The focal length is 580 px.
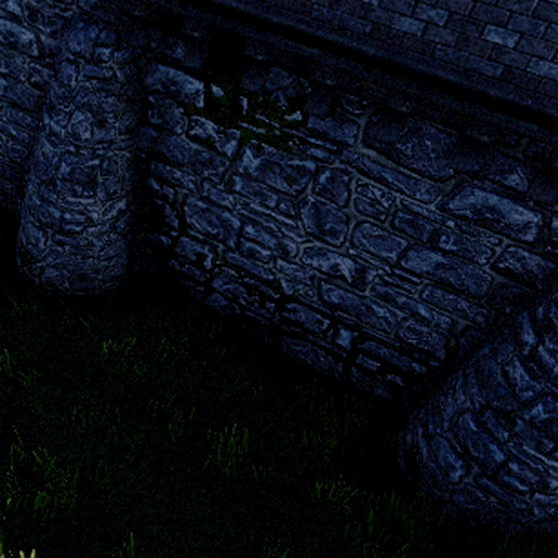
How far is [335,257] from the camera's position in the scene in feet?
32.7

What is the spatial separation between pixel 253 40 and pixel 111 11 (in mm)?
2654

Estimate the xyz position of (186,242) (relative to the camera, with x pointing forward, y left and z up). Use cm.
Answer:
(1109, 181, 72)

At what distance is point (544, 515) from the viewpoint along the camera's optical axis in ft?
30.5

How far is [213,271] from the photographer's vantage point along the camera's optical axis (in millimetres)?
11307

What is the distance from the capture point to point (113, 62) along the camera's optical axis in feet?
28.2

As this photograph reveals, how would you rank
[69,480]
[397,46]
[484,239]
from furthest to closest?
[484,239] → [69,480] → [397,46]

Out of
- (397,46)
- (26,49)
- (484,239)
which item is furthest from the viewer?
(26,49)

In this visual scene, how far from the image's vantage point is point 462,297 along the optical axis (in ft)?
31.4

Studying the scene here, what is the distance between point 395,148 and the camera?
8.32 meters

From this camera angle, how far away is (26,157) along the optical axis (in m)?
11.2

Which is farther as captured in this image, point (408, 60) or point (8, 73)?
point (8, 73)

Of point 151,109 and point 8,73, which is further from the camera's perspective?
point 8,73

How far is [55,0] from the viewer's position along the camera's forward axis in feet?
28.1

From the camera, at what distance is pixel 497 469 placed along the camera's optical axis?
916 centimetres

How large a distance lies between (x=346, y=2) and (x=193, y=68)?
2601 millimetres

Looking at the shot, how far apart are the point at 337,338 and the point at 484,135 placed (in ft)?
16.1

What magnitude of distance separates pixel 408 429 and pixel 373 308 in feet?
6.54

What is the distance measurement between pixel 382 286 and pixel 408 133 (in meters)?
2.79

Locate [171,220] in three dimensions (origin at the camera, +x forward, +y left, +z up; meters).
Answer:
(10.87, 2.06, 1.12)

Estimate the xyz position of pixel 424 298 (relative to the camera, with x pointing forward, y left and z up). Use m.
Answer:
(9.87, -2.17, -0.21)

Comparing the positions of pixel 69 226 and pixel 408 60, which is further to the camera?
pixel 69 226

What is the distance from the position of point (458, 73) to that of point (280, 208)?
3.70m
